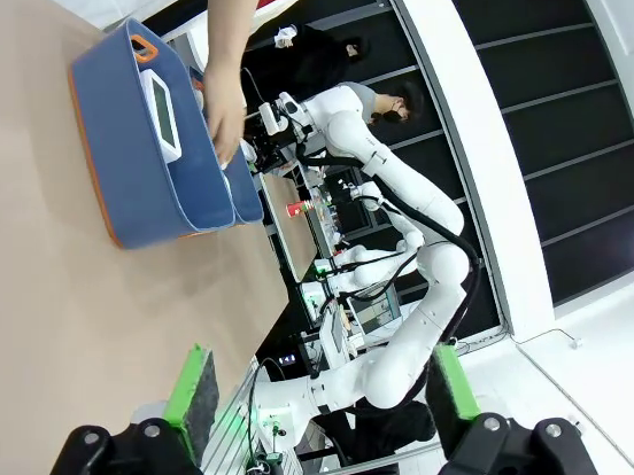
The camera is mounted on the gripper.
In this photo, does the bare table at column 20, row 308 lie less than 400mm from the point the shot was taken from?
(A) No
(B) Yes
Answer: B
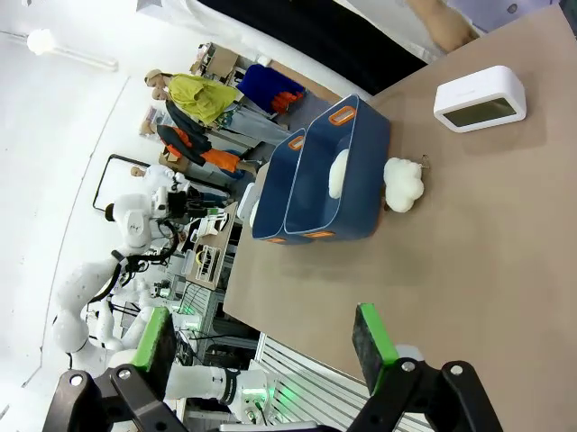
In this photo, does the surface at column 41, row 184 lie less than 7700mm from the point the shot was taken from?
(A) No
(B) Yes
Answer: B
